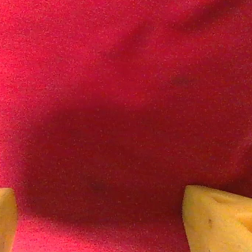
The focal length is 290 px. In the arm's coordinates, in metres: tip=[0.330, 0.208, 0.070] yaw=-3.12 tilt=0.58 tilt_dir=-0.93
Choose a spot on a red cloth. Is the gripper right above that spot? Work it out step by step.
Red cloth: at (102, 62)
Going straight down, the gripper lands at: (118, 183)
Offset right in the image ~ -0.006 m
Offset up in the image ~ 0.048 m
Image right, in the arm's axes = (cos(yaw), sin(yaw)) = (cos(-3.12), sin(-3.12)) = (-1.000, -0.022)
Image up, in the arm's axes = (-sin(yaw), cos(yaw)) = (0.022, -1.000)
Move = offset right * image right + offset up * image up = -0.006 * (-1.000, -0.022) + 0.048 * (0.022, -1.000) = (0.007, -0.048) m
Goal = tip + move = (0.330, 0.208) + (0.007, -0.048) = (0.337, 0.160) m
Length of the move = sqrt(0.007**2 + (-0.048)**2) = 0.049 m
Lined up (within 0.02 m)? 0.049 >= 0.02, so no
